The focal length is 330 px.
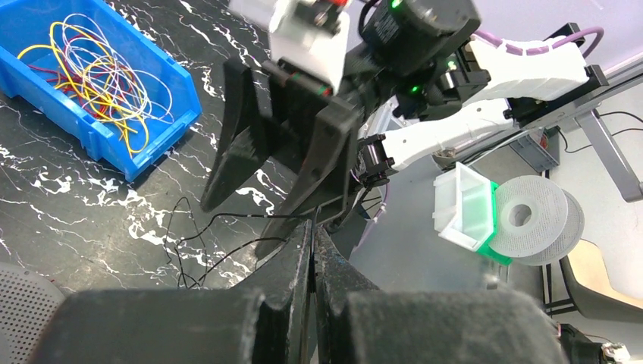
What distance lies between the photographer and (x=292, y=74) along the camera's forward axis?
218 mm

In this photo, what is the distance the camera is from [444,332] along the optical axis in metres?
0.030

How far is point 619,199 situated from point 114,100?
2.894m

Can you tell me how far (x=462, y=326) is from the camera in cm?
3.1

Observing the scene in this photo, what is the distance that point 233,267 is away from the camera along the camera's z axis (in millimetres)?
521

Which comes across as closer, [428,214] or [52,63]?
[52,63]

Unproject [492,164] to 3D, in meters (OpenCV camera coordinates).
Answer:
(1.314, -0.151, 2.421)

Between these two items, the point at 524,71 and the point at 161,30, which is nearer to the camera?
the point at 524,71

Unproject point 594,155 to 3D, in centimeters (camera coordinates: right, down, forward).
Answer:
(217.5, -23.5, 252.7)

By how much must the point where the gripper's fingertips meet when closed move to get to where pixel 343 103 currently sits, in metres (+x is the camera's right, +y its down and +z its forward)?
(0.019, -0.067, 0.050)

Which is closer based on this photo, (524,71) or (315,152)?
(315,152)

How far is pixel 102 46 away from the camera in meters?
0.488

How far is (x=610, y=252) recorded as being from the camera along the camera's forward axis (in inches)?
78.94

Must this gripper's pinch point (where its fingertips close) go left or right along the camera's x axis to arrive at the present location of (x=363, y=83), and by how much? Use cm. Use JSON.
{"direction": "right", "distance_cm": 4.0}

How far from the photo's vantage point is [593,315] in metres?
1.701

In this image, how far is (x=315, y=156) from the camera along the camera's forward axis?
21.3 cm

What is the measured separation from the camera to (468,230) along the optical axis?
80.4 centimetres

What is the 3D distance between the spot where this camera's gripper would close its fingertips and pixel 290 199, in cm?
8.0

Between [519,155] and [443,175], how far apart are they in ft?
7.804

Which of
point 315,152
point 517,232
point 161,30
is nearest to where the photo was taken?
point 315,152

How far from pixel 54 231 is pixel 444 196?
74.7cm

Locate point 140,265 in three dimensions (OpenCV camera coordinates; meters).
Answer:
(-0.247, 0.113, 0.459)

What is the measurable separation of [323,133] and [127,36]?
1.365 feet

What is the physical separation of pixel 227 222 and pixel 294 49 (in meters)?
0.394

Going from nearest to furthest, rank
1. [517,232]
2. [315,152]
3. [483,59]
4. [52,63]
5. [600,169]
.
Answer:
1. [315,152]
2. [483,59]
3. [52,63]
4. [517,232]
5. [600,169]

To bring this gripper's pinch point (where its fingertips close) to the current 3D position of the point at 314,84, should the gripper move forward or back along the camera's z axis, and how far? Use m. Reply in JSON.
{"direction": "forward", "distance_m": 0.062}

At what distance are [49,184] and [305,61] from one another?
43.0 centimetres
